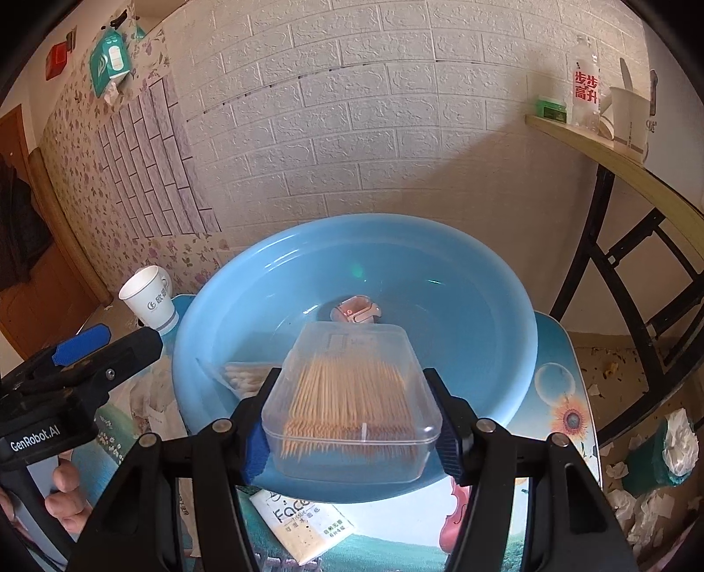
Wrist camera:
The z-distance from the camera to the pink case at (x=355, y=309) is 263 mm.
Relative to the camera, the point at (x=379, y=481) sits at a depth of 92 mm.
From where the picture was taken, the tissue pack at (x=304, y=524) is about 126 mm away.
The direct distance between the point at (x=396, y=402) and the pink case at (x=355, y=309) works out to 164 mm.
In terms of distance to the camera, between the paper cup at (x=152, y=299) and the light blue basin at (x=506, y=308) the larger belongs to the paper cup.
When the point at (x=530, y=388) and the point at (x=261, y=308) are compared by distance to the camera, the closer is the point at (x=530, y=388).
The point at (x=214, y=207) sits 743 mm from the camera.
